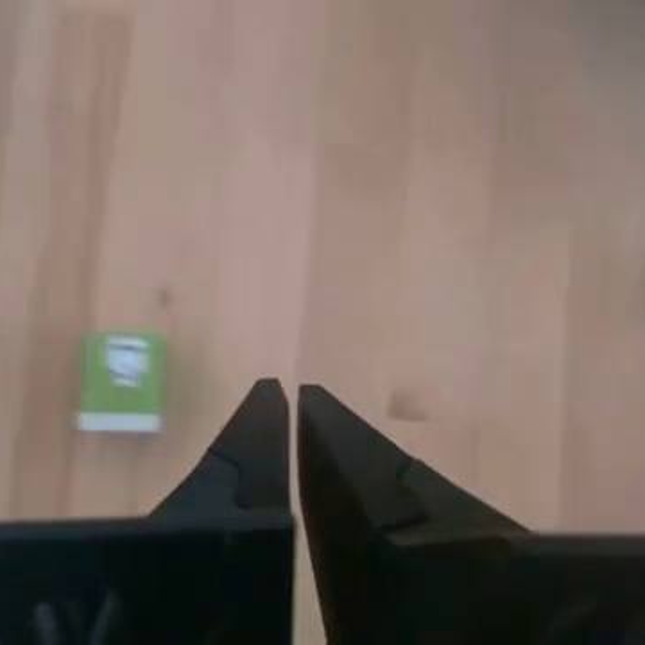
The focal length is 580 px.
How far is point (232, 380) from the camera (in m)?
0.26
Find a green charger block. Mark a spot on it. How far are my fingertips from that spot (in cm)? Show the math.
Where the fingertips would meet: pixel (310, 417), depth ≈ 10.9 cm
Green charger block: pixel (122, 355), depth ≈ 22.3 cm
Forward = object depth − fingertip depth = 22.3 − 10.9 = 11.4 cm
Right of the fingertips ≈ -6.1 cm
Down from the fingertips ≈ -0.4 cm
Distance = √(forward² + right² + down²) = √(11.4² + (-6.1)² + (-0.4)²) = 12.9 cm
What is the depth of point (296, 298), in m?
0.27
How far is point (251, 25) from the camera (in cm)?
27.9
